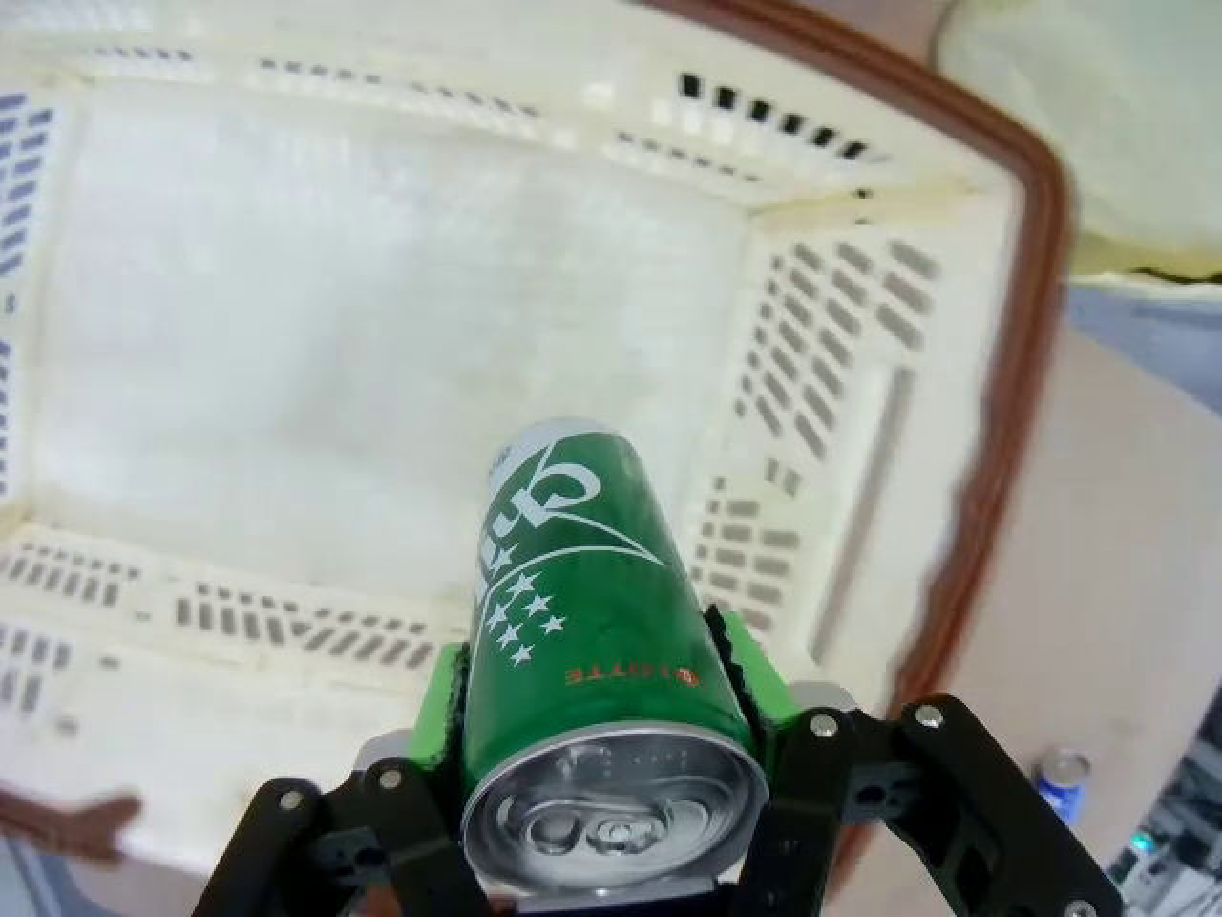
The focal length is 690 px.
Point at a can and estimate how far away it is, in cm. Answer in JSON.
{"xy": [613, 774], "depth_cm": 9.9}
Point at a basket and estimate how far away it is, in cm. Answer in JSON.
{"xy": [329, 243], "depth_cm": 29.6}
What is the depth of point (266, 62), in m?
0.217
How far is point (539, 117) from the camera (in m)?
0.251
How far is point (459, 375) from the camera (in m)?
0.325
